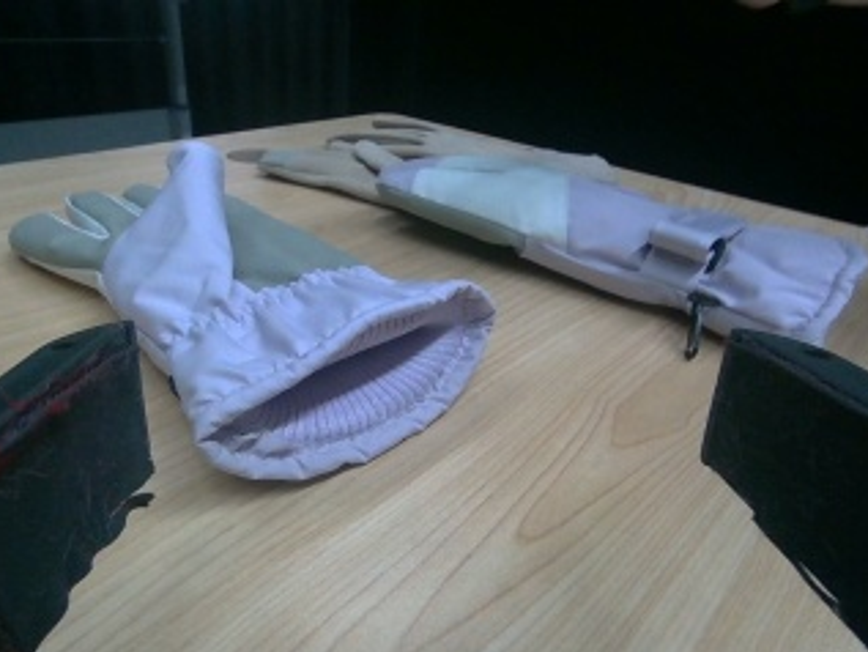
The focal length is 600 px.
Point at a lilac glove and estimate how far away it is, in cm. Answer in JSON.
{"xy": [754, 278], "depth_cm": 25.5}
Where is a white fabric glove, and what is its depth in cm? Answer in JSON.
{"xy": [318, 354], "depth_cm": 17.5}
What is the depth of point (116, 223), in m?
0.300
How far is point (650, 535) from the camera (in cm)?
17.1
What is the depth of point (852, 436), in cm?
6.6
